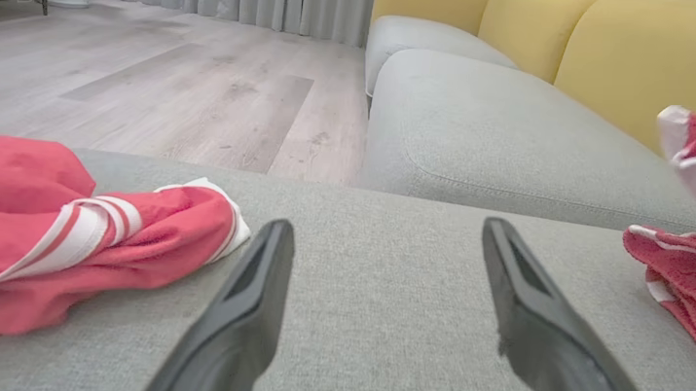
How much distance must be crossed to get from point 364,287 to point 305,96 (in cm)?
191.3

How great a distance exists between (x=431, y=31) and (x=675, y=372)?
82.85 inches

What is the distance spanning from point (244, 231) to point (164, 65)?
2.081 metres

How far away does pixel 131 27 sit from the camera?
2.773 meters

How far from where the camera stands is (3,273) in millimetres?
212

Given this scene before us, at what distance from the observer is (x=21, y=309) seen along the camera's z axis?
0.732ft

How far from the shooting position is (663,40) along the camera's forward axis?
106.7 cm

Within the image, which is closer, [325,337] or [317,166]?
[325,337]

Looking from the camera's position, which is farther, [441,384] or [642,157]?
[642,157]

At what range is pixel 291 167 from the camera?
4.619ft

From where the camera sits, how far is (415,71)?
1.197m

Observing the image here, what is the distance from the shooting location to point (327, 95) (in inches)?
86.69

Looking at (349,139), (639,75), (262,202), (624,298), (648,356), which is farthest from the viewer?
(349,139)

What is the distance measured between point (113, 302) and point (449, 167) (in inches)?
18.99

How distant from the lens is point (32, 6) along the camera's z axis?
2.795m

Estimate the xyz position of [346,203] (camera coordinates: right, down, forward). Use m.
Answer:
(-0.001, 0.007, 0.416)

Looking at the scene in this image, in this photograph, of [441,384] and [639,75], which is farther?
[639,75]

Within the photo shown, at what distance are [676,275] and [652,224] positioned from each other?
15.47 inches

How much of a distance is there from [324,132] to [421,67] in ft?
1.936

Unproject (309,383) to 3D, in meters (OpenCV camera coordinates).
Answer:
(-0.018, 0.089, 0.226)

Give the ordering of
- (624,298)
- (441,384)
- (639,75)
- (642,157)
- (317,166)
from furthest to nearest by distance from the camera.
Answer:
(317,166) > (639,75) > (642,157) > (624,298) > (441,384)

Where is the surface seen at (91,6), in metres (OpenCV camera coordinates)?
(-1.630, -1.212, 3.119)

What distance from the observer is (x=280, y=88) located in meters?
2.178
